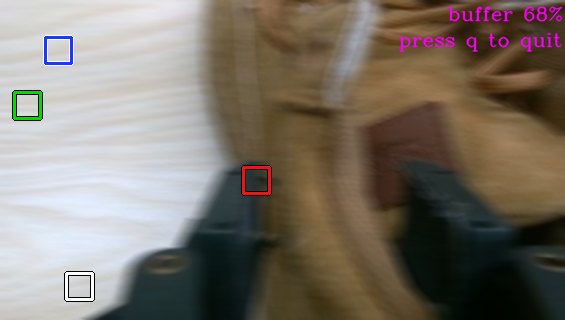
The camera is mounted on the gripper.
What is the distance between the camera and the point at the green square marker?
Roughly 22 cm
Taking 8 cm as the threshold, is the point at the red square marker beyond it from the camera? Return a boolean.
True
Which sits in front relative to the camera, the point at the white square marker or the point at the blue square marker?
The point at the white square marker
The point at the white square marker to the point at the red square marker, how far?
Roughly 14 cm
